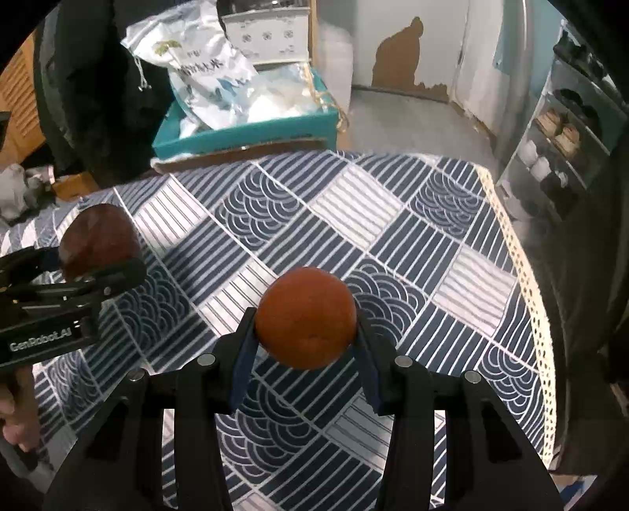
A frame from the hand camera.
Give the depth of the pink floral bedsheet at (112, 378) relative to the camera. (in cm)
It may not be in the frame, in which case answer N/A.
N/A
Locate an apple with one point. It may not be in the frame, in which case answer N/A.
(98, 240)
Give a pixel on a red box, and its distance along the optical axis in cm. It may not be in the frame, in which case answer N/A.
N/A
